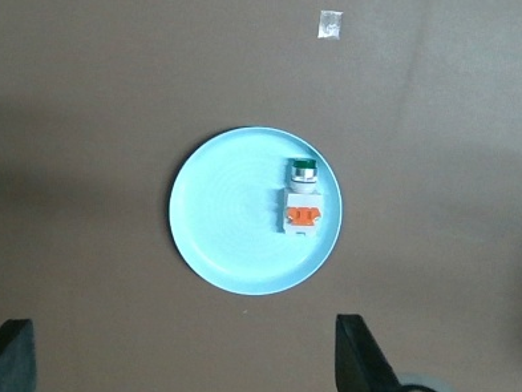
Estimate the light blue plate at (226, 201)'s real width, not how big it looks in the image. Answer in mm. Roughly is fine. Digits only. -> 187
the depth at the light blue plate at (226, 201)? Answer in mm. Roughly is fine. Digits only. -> 562
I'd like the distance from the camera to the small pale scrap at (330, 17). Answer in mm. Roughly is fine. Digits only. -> 541
